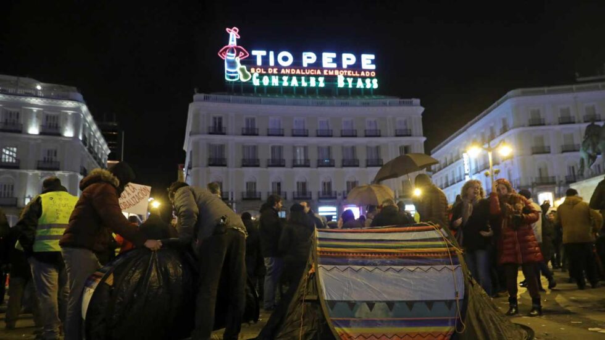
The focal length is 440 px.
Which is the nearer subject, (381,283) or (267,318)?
(381,283)

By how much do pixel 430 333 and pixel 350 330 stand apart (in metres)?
0.67

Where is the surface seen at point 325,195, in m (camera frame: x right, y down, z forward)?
(2.32, 2.56, 44.25)

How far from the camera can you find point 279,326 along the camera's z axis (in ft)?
12.9

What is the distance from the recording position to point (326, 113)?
150ft

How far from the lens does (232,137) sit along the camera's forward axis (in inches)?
1705

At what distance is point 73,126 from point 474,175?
44.1 m

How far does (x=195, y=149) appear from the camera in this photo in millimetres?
42719

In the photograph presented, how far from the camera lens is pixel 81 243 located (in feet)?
13.8

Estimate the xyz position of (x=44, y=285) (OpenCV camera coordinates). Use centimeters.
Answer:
(-296, 133, 507)

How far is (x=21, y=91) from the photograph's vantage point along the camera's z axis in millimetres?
41281

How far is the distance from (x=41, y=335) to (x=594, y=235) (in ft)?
31.1

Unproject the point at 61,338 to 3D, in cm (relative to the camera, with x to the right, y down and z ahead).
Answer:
(-288, 201, 528)

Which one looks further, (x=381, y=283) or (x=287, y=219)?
(x=287, y=219)

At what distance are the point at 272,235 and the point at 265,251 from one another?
0.31 m

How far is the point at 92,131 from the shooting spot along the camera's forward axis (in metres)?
49.7

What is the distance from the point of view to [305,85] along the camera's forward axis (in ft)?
150

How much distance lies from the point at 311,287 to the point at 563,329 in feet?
9.63

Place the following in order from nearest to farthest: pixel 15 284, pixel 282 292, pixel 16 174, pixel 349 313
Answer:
pixel 349 313
pixel 15 284
pixel 282 292
pixel 16 174

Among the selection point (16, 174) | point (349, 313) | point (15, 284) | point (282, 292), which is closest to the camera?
point (349, 313)

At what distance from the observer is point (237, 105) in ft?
144

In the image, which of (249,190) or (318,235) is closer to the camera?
(318,235)

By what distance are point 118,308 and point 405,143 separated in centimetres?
4406
